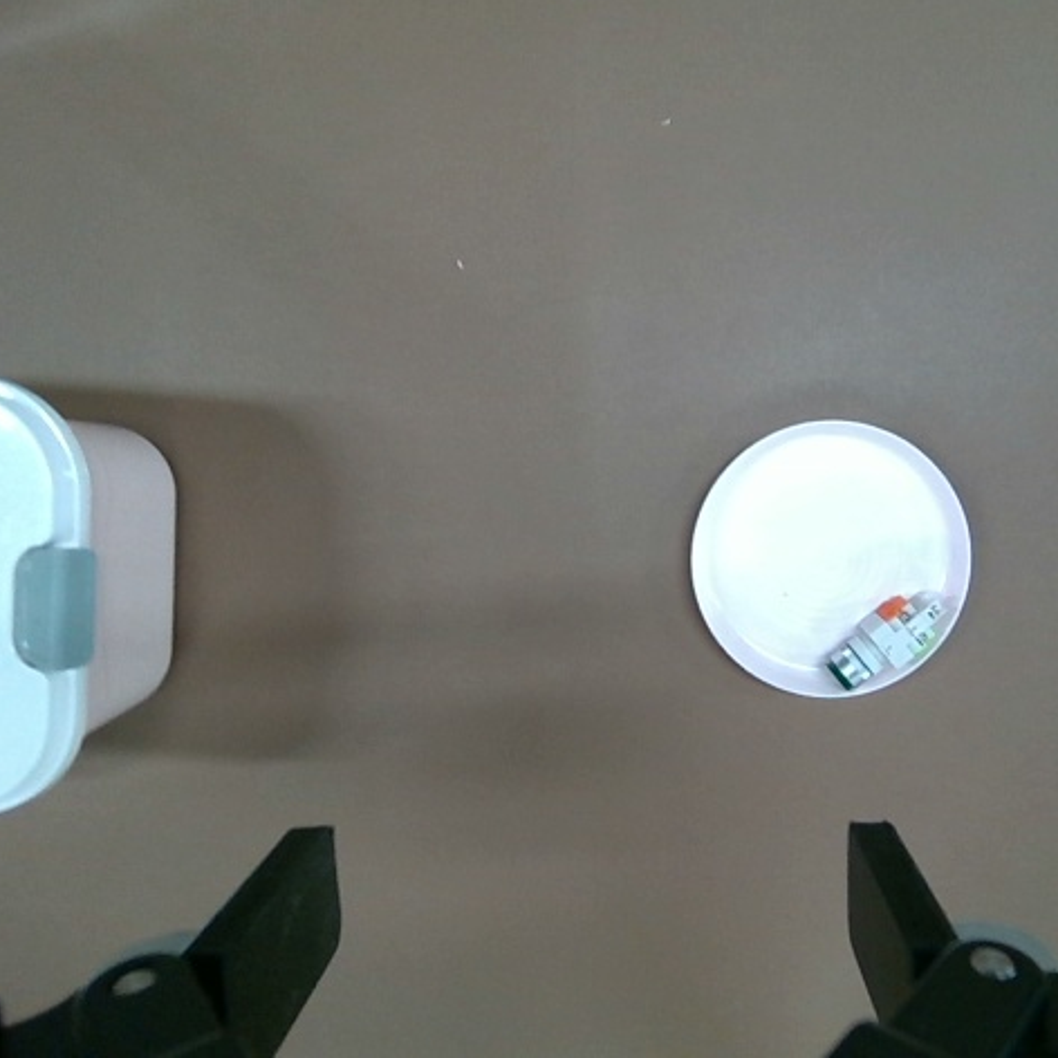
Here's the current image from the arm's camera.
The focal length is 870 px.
Measure the width of the plate at pixel [832, 518] from the image.
Answer: Somewhere near 7.4 in.
What's the distance from my viewpoint to the plate at pixel [832, 518]?
Answer: About 23.5 in from the camera.
